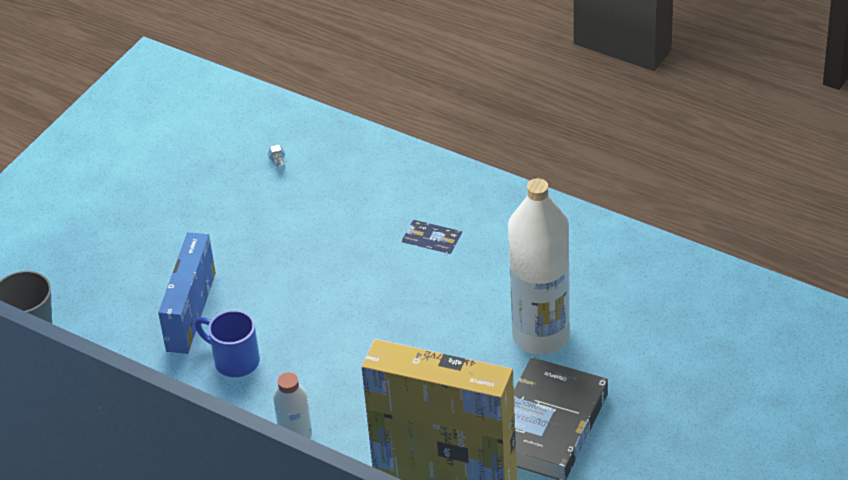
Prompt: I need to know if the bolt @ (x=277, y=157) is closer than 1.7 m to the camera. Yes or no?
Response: no

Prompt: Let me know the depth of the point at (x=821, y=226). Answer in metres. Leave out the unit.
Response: 4.39

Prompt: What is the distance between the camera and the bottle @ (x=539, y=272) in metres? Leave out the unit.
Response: 3.21

